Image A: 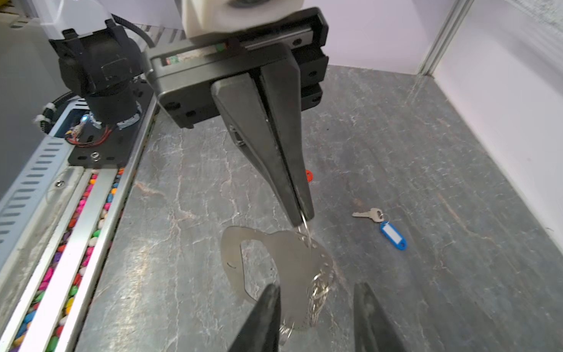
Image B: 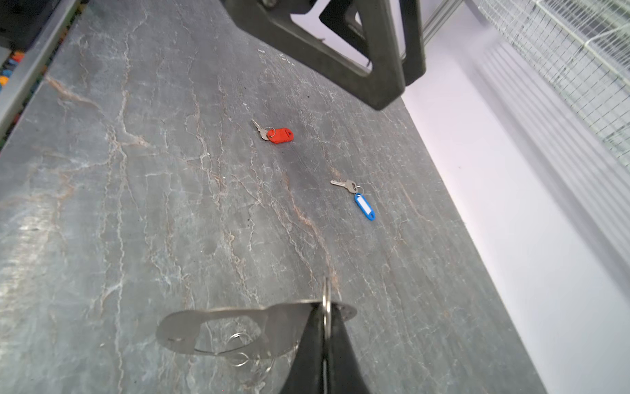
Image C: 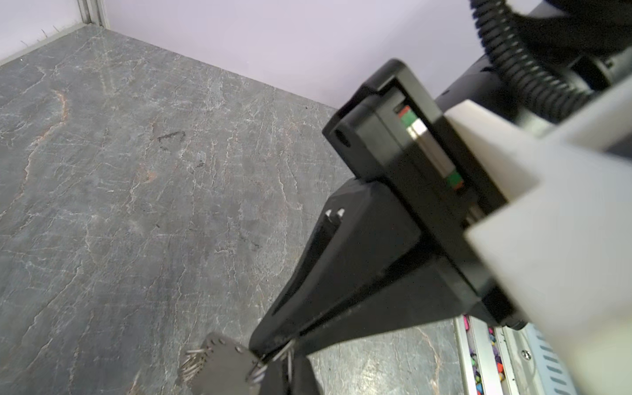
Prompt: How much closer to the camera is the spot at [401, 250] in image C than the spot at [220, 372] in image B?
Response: 9.3 cm

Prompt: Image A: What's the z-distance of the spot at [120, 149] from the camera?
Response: 43.1 cm

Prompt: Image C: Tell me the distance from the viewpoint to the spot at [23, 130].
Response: 34.5 cm

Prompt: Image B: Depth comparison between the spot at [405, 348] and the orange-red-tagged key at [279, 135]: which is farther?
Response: the orange-red-tagged key at [279, 135]

